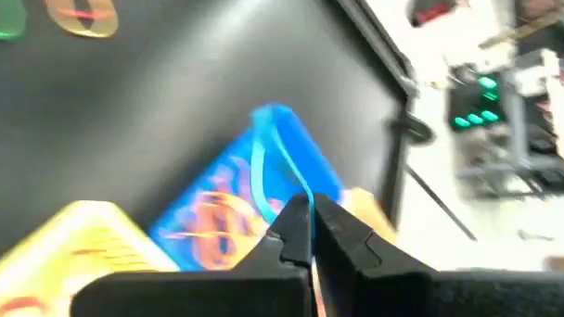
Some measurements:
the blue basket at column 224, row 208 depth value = 0.25 meters.
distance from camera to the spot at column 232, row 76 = 0.30 meters.
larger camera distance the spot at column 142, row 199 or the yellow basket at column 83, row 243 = The spot at column 142, row 199.
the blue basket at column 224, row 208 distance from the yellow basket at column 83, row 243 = 0.10 meters.
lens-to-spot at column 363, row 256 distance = 0.06 meters.
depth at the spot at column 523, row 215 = 2.41 meters.
